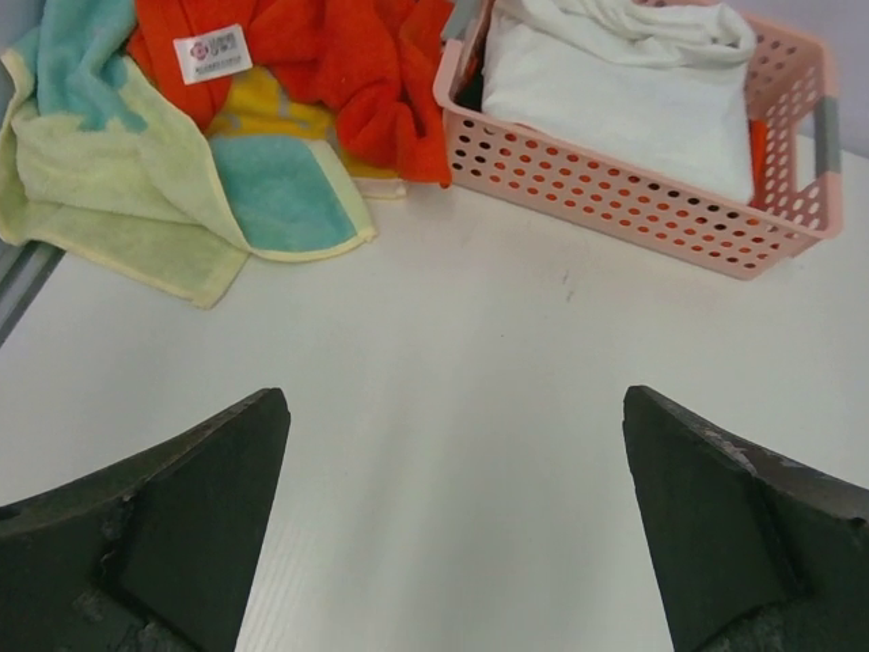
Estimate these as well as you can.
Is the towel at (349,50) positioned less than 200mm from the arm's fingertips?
nope
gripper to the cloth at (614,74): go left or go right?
right
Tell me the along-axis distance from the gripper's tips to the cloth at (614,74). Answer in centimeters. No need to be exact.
35
